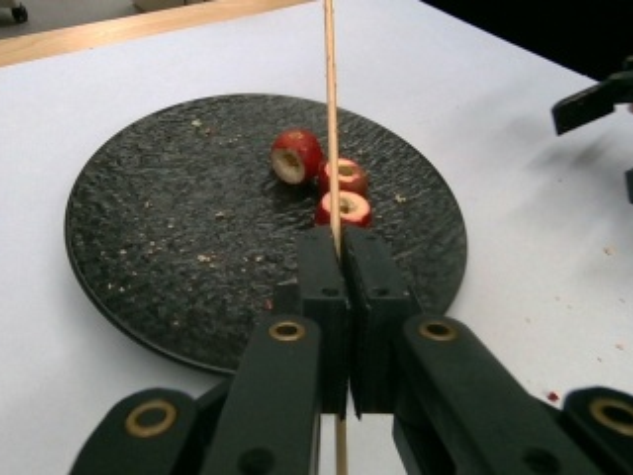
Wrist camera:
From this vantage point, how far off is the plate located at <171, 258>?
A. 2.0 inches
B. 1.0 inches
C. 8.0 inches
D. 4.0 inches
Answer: C.
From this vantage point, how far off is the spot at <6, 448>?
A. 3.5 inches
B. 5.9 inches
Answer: B.
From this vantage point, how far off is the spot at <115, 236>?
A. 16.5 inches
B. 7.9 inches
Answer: B.
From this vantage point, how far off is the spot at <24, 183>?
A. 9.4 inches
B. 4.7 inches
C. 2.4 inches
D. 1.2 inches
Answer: A.
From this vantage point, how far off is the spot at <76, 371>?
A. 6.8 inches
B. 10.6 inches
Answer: A.
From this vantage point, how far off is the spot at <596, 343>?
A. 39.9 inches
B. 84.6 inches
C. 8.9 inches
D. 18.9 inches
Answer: C.
